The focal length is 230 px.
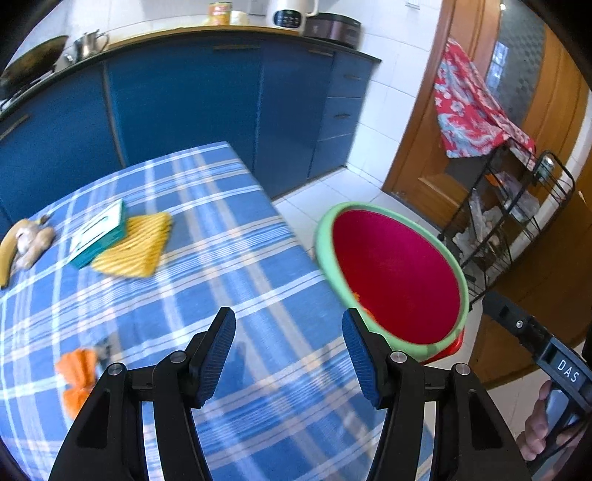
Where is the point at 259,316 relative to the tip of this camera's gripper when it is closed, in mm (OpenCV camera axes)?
(-26, 19, 58)

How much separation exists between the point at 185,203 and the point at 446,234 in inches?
52.91

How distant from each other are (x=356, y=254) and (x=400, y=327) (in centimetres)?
17.7

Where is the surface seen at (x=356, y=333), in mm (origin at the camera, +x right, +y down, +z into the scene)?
(30, 36, 95)

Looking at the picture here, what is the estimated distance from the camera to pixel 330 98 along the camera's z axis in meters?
0.872

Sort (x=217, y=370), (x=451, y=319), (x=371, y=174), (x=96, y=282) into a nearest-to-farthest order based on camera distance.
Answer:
(x=217, y=370)
(x=96, y=282)
(x=451, y=319)
(x=371, y=174)

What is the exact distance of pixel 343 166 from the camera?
142.3 centimetres

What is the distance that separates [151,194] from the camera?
0.878 feet

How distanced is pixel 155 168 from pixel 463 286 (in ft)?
1.706

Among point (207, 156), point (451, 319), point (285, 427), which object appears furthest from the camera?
point (207, 156)

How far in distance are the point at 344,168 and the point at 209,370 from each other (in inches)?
60.60

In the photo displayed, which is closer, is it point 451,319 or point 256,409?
point 256,409

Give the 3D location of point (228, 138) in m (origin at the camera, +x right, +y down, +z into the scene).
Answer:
(-0.208, -0.380, 0.670)

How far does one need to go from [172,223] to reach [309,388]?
0.734 feet

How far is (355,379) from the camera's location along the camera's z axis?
0.528 ft

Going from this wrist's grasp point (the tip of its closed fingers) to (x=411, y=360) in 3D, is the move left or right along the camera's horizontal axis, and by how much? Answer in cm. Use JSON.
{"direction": "right", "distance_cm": 4.6}

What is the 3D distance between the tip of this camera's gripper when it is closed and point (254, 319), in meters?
0.067

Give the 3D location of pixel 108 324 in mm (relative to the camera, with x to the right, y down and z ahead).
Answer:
(-171, 68, 156)

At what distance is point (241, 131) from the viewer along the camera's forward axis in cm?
68.9

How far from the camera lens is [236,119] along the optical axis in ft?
2.096

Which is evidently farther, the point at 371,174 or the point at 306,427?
the point at 371,174

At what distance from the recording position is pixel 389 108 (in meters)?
1.006

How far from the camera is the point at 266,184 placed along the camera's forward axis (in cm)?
98.7

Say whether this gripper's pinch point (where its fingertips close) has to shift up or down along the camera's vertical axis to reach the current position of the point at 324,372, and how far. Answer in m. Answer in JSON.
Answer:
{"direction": "down", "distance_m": 0.061}

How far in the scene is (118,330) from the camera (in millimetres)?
155

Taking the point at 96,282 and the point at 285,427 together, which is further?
the point at 96,282

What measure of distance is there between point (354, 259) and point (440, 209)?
1068 millimetres
